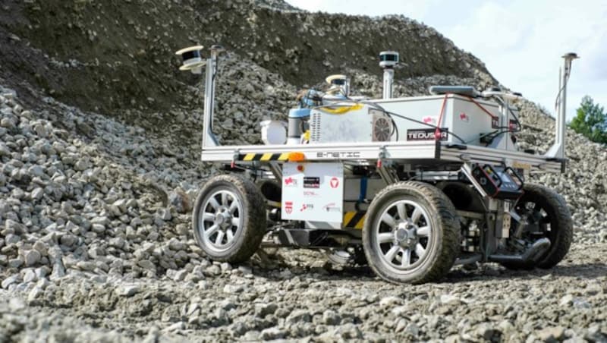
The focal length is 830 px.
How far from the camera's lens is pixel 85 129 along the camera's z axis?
13.3 meters

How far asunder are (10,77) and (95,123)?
163cm

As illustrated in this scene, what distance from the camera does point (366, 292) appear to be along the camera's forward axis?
7.19 metres

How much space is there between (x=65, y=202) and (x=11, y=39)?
21.9 ft

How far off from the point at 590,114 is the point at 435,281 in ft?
155

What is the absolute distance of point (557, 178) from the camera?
1809 cm

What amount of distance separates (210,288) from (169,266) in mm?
1400

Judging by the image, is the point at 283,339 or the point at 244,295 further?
the point at 244,295

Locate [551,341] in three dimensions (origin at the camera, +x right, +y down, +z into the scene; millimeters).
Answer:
(1542, 1055, 5148)

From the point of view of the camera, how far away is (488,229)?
26.8 ft

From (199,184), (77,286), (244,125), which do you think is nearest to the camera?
(77,286)

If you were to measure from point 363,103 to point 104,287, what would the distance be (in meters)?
3.26

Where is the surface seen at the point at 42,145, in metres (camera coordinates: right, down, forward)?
(-3.40, -0.34, 10.76)

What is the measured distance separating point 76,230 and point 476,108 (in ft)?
14.8

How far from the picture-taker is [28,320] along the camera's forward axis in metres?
4.84

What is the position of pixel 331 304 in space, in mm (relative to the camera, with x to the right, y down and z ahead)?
(218, 1048, 6508)

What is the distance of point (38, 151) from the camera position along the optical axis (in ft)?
35.0

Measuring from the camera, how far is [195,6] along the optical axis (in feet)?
66.2

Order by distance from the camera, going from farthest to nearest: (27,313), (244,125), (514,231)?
1. (244,125)
2. (514,231)
3. (27,313)

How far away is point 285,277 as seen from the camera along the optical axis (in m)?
8.83

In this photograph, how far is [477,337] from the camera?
208 inches

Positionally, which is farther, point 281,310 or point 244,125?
point 244,125

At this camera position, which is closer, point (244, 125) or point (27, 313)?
point (27, 313)
